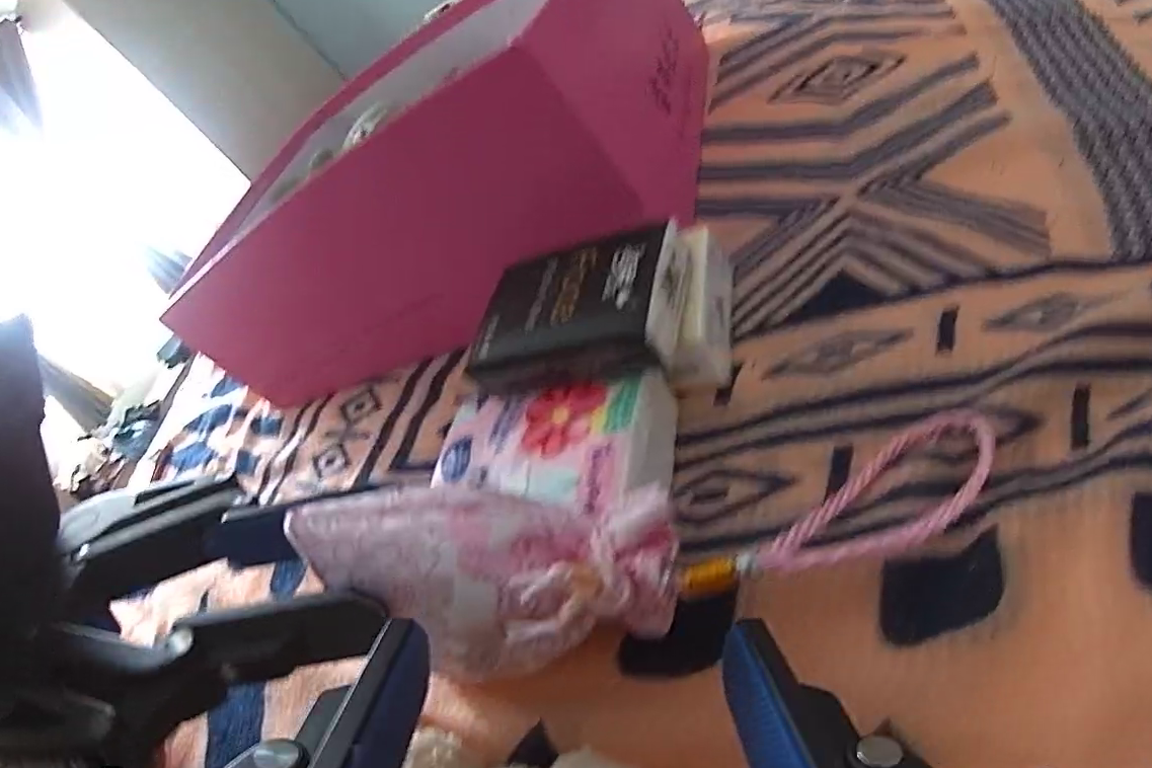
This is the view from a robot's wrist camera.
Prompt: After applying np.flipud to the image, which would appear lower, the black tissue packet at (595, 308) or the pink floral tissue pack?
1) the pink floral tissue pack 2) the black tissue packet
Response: 2

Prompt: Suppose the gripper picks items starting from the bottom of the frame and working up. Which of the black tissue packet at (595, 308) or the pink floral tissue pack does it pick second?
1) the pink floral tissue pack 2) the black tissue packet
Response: 2

